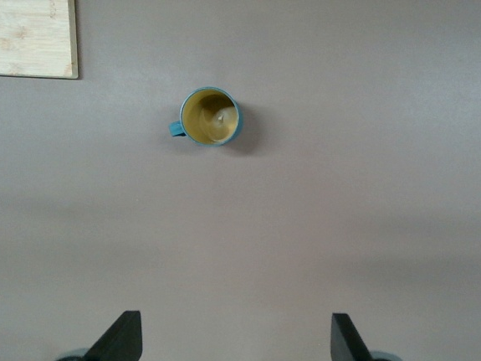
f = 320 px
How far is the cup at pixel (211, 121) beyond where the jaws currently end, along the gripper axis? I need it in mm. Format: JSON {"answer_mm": 400}
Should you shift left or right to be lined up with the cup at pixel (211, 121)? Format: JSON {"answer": "left"}
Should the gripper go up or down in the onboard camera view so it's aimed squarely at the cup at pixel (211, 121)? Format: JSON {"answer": "up"}
